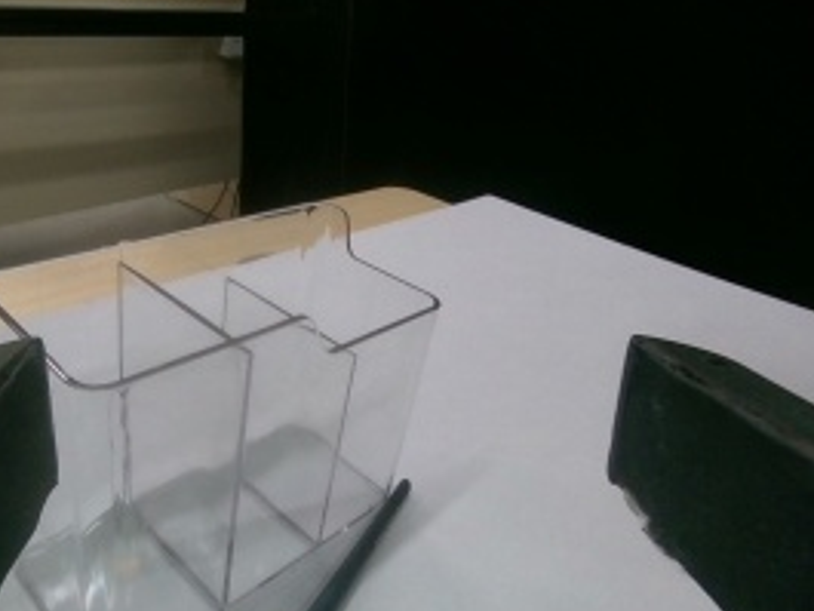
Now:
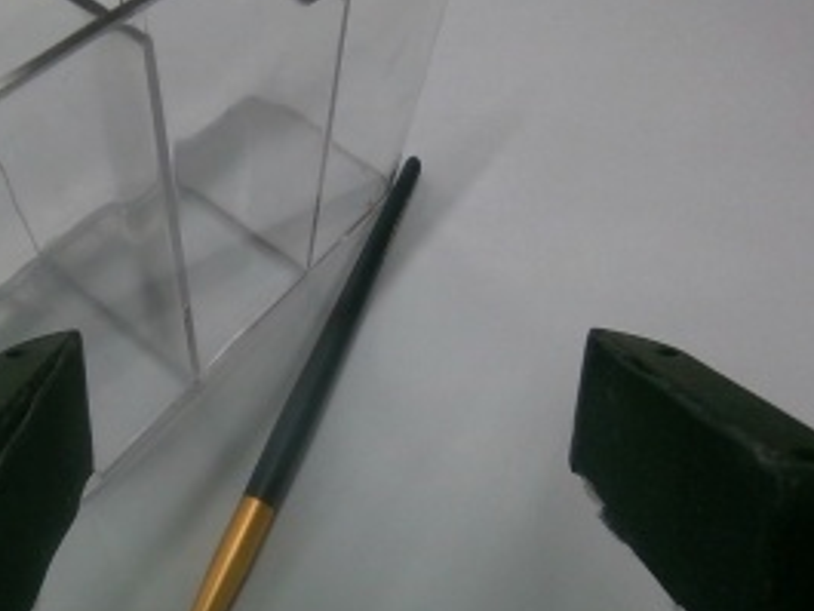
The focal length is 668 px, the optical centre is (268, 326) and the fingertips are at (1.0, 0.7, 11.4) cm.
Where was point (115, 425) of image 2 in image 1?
out of view
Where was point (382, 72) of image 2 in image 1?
[377, 410]
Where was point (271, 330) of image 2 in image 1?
[285, 583]
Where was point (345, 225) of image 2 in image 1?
[348, 519]
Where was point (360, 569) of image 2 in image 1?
out of view
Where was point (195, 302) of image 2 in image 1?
[235, 549]
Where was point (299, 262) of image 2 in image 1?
[311, 538]
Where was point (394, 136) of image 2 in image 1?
[389, 463]
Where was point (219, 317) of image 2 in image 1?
[248, 566]
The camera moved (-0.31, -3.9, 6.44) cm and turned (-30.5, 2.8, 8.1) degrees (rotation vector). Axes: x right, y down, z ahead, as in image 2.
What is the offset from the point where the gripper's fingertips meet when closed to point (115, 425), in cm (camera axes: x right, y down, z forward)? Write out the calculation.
In image 1: out of view, so can't triangulate
Depth by eye ≈ 13.8 cm
Right of the camera = (x - centre x) * depth / focal length = (115 - 268) * 13.8 / 668 = -3.2 cm
Down from the camera = (y - centre y) * depth / focal length = (425 - 326) * 13.8 / 668 = 2.0 cm
From the fingertips = (right, down, depth) - fingertips = (-3.2, 2.0, 13.8) - (1.0, 0.7, 11.4) = (-4.2, 1.3, 2.4) cm
If I closed now, would that point be between the fingertips? no
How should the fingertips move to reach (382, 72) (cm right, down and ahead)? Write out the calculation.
In image 1: (377, 410)
Lens distortion: small
Without the rotation = (377, 410) rotated by (30.5, -2.8, -8.1) degrees = (335, 24)
Parallax in y = 24 - 72 = -48 px
Pixels from centre = 24 - 326 = -302 px
Depth = (focal length * move down - pixels from centre * move ahead) / parallax = (668 * (-3.9) - (-302) * 6.44) / (-48) = (-2605.2 - (-1944.88)) / (-48) = -660.32 / (-48) = 13.8 cm
Right of the camera = (x - centre x) * depth / focal length = (382 - 268) * 13.8 / 668 = 2.4 cm
Down from the camera = (y - centre y) * depth / focal length = (72 - 326) * 13.8 / 668 = -5.2 cm
From the fingertips = (right, down, depth) - fingertips = (2.4, -5.2, 13.8) - (1.0, 0.7, 11.4) = (1.4, -5.9, 2.4) cm
If I closed now, would that point be between the fingertips? no
